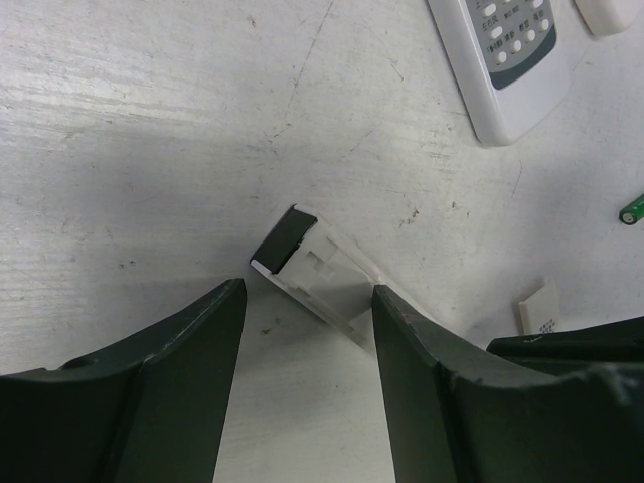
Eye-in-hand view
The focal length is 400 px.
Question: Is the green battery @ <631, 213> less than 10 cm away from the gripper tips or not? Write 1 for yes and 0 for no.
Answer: 0

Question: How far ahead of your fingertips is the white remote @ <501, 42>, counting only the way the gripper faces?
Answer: 8.7 cm ahead.

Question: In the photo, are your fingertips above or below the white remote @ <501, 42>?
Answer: The fingertips appear below the white remote @ <501, 42> in the photo.

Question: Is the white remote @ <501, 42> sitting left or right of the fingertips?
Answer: It's right for the white remote @ <501, 42>.

